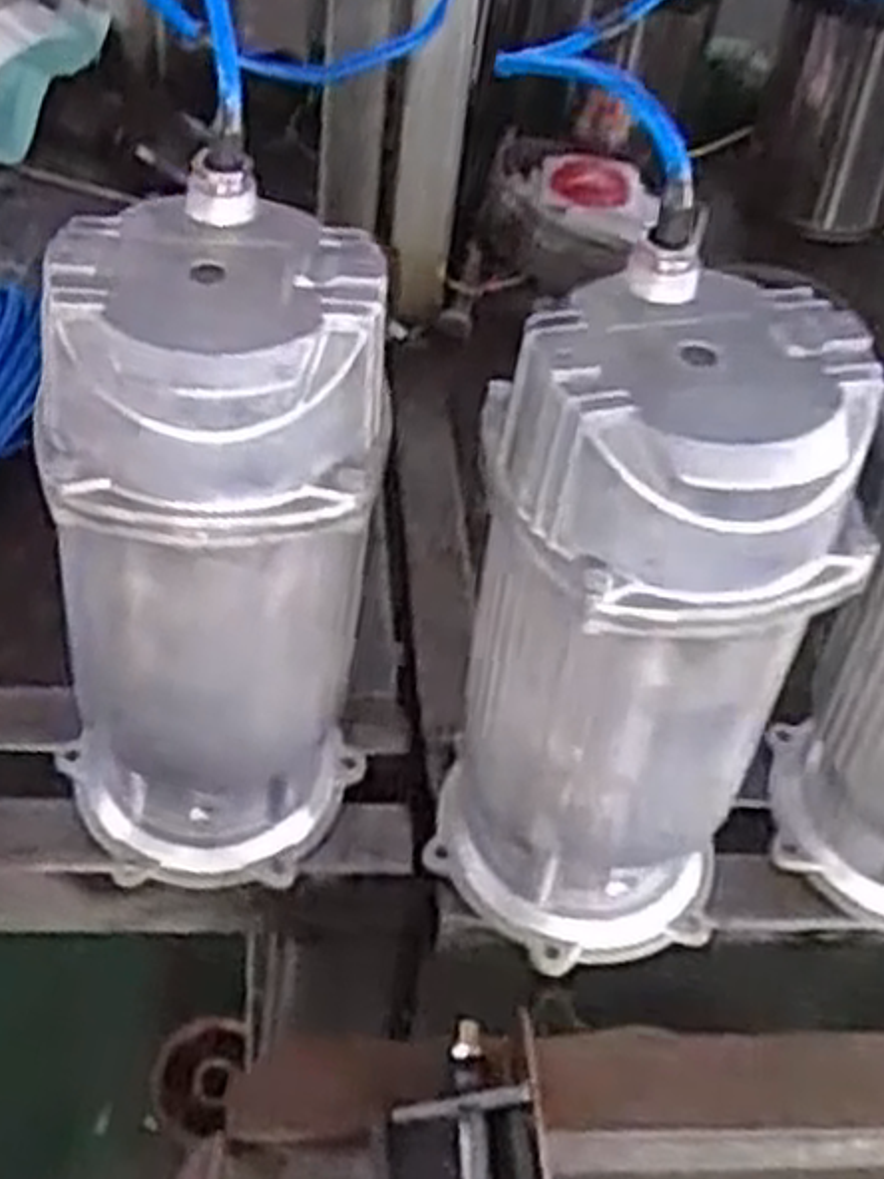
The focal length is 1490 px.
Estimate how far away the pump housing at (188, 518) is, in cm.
61.7
